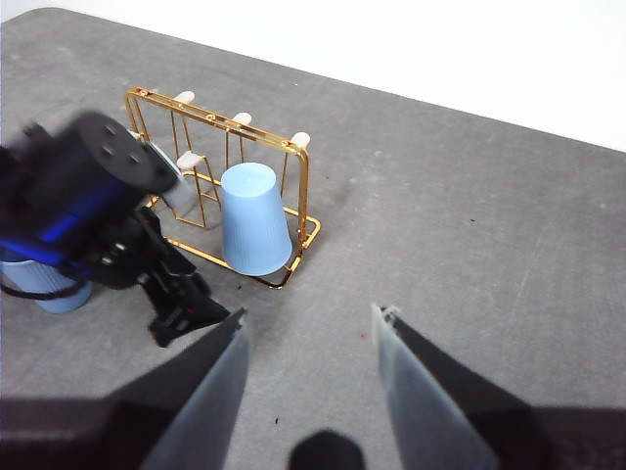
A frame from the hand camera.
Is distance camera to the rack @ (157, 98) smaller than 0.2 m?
No
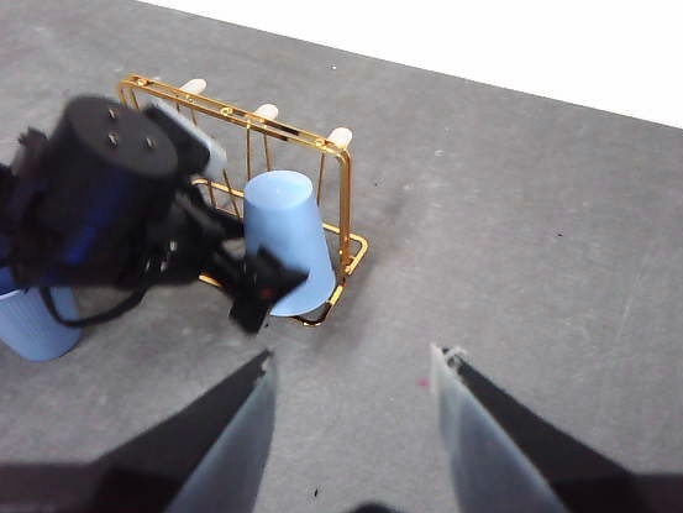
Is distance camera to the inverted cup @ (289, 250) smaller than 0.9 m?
Yes
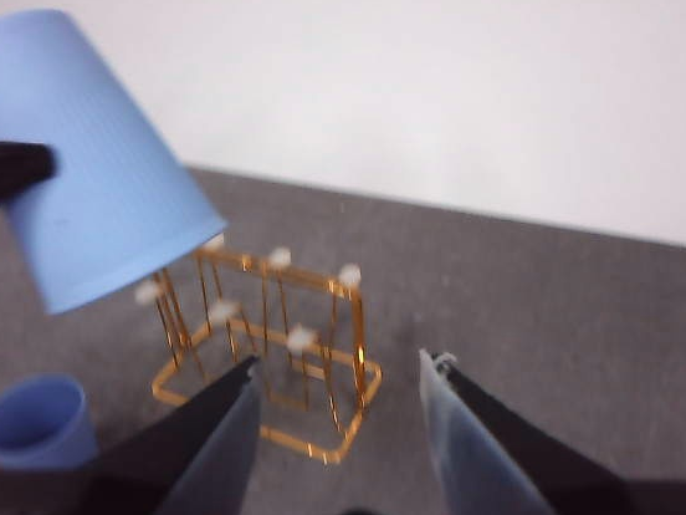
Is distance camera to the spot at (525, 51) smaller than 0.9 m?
Yes
